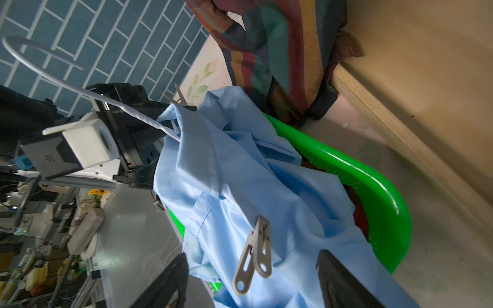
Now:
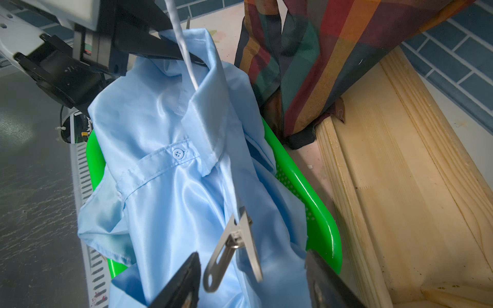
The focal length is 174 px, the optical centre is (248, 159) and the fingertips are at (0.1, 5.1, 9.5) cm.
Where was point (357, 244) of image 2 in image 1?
[435, 180]
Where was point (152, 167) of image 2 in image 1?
[202, 208]
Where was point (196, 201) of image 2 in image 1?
[240, 219]
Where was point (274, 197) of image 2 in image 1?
[301, 185]
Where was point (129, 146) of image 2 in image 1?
[184, 201]
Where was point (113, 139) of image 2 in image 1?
[174, 201]
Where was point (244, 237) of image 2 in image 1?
[254, 244]
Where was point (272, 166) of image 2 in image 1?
[293, 155]
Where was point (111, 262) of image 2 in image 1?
[213, 284]
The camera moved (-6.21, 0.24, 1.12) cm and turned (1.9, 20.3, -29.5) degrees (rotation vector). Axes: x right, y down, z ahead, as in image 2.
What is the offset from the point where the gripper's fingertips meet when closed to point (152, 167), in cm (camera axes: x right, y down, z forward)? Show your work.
Match in image 1: (202, 208)
Lens distortion: small
With the camera's turn undone = (202, 208) rotated by (-1.9, -20.3, 29.5) degrees = (102, 172)
Parallax in x = 102 - 152 = -50 px
Pixels from centre = 102 - 248 = -146 px
Depth = (focal length * move right - pixels from centre * move ahead) / parallax = (174 * (-6.21) - (-146) * 1.12) / (-50) = (-1080.54 - (-163.52)) / (-50) = -917.02 / (-50) = 18.3 cm
Right of the camera = (x - centre x) * depth / focal length = (152 - 248) * 18.3 / 174 = -10.1 cm
Down from the camera = (y - centre y) * depth / focal length = (167 - 159) * 18.3 / 174 = 0.8 cm
Offset = (right, down, depth) - fingertips = (-10.1, 0.8, 18.3) - (0.1, 5.1, 9.5) = (-10.2, -4.3, 8.8) cm
Between the fingers? no
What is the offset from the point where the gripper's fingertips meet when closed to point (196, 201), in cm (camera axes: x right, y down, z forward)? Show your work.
Match in image 1: (240, 219)
Lens distortion: small
With the camera's turn undone = (240, 219) rotated by (-1.9, -20.3, 29.5) degrees = (141, 203)
Parallax in x = 141 - 196 = -55 px
Pixels from centre = 141 - 248 = -107 px
Depth = (focal length * move right - pixels from centre * move ahead) / parallax = (174 * (-6.21) - (-107) * 1.12) / (-55) = (-1080.54 - (-119.84)) / (-55) = -960.7 / (-55) = 17.5 cm
Right of the camera ~ -5.3 cm
Down from the camera ~ 4.0 cm
Offset = (right, down, depth) - fingertips = (-5.3, 4.0, 17.5) - (0.1, 5.1, 9.5) = (-5.4, -1.1, 8.0) cm
Between the fingers? no
